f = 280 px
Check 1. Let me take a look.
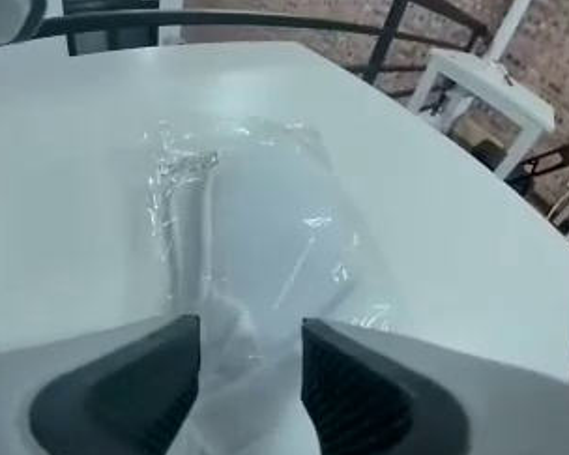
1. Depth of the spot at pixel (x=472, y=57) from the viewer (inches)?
50.7 in
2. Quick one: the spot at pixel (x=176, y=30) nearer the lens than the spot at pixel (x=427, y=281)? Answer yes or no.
no
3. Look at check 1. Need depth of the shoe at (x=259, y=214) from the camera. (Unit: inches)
8.0 in
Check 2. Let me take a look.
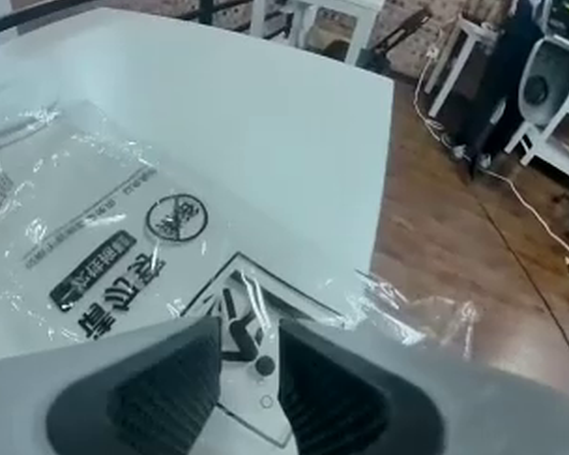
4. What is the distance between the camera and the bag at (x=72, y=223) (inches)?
6.0 in
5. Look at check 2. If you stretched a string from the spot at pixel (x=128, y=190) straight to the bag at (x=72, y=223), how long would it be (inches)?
1.8 in
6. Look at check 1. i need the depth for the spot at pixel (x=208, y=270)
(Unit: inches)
6.6 in
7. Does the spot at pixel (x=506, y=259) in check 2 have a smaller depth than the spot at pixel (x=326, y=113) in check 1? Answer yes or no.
no
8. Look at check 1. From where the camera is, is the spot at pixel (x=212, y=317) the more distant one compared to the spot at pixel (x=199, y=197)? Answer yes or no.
no
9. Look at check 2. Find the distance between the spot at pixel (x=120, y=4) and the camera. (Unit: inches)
90.1 in
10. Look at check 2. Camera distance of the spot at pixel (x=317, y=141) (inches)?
9.7 in
